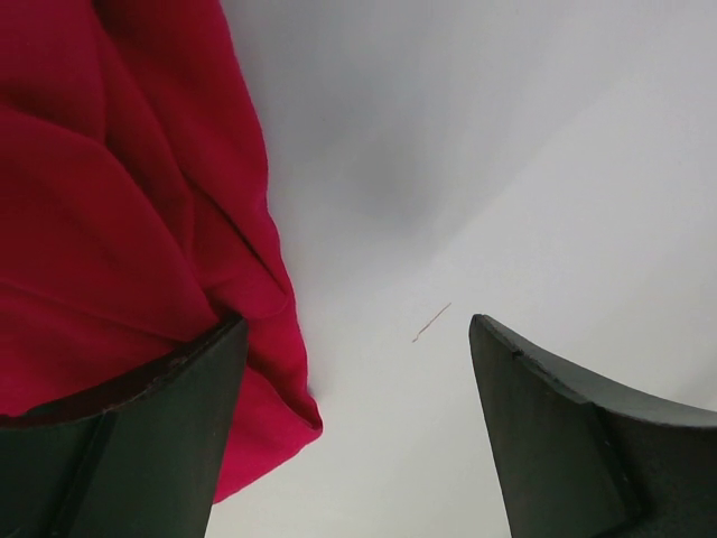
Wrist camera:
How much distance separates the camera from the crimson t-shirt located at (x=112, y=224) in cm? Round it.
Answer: 11
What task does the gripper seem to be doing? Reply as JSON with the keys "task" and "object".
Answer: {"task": "handling or folding cloth", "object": "red fabric"}
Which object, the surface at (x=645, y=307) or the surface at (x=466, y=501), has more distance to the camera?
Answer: surface at (x=466, y=501)
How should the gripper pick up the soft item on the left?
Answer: Pinch a loose edge or corner of the red cloth gently between the jaws, then lift slowly so it doesn't slip or bunch up.
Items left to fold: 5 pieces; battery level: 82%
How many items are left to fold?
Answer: 5 pieces
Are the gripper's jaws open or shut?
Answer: The jaws are open, with a wide gap between them.
